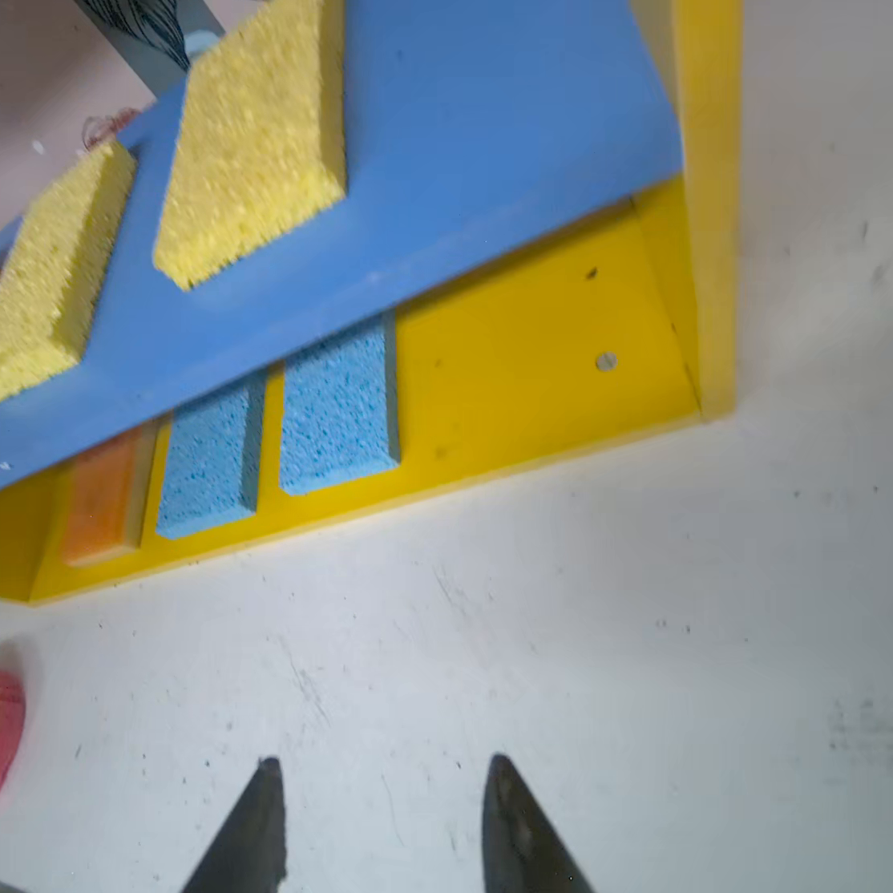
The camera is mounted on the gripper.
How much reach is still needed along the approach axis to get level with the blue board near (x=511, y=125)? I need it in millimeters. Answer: 112 mm along the approach axis.
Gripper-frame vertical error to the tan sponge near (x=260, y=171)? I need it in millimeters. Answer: Estimate: 91 mm up.
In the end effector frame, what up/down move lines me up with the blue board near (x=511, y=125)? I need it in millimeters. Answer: It's 101 mm up.
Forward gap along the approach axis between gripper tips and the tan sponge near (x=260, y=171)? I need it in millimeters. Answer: It's 143 mm.
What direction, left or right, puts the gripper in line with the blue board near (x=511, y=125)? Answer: Right, no doubt.
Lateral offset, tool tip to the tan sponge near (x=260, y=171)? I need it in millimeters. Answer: Probably 39 mm to the left.
